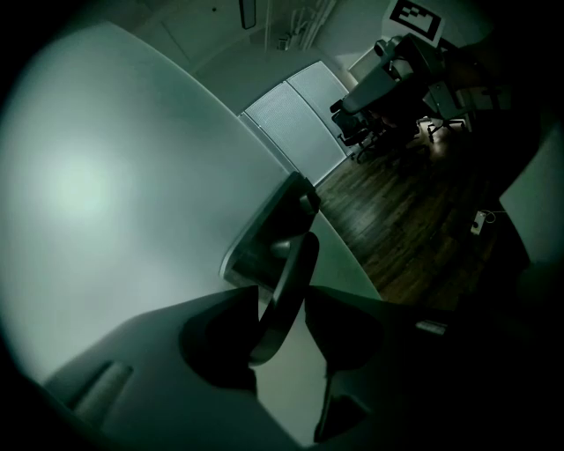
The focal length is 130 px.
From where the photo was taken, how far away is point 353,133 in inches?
79.19

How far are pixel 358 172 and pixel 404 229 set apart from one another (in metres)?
1.427

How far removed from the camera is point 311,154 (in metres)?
2.601

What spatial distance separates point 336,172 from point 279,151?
49.27 inches

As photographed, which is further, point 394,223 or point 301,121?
point 301,121

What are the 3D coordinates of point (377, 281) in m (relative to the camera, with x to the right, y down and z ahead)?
(0.687, 0.435, 0.795)

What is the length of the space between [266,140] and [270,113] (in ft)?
1.924

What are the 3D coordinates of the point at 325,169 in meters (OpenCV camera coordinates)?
(0.943, -1.151, 2.745)

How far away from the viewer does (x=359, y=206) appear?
1473 millimetres

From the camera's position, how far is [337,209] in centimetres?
176.2

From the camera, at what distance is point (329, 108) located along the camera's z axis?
225.5cm

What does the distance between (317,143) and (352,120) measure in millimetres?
843

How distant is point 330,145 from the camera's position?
255.2 cm

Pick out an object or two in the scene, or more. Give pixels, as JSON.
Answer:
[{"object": "lever handle", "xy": [297, 259]}, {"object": "lock plate", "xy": [264, 251]}]

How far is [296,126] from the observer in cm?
236.7

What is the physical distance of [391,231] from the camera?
95.4cm

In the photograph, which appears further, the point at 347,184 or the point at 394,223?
the point at 347,184

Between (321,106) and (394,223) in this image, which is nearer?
(394,223)
